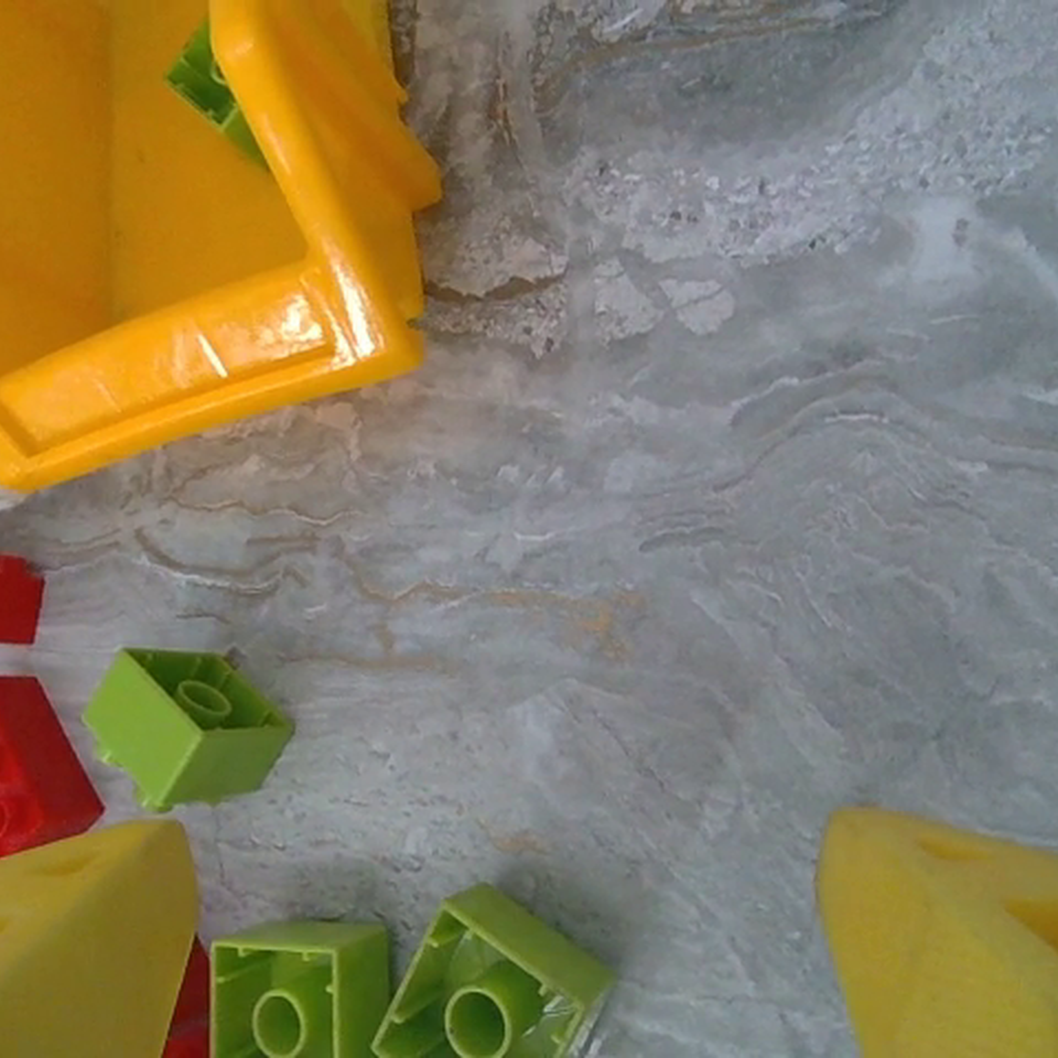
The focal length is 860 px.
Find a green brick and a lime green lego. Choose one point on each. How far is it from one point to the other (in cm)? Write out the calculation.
Green brick: at (300, 986), depth ≈ 17.0 cm
Lime green lego: at (177, 717), depth ≈ 18.1 cm
Difference in the image plane ≈ 5.9 cm
Depth difference = 18.1 - 17.0 = 1.1 cm
Straight-line distance = √(difference in the image plane² + depth difference²) = √(5.9² + 1.1²) = 6.0 cm
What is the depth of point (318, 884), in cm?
19.6
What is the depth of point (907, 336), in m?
0.164
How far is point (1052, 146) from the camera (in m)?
0.159
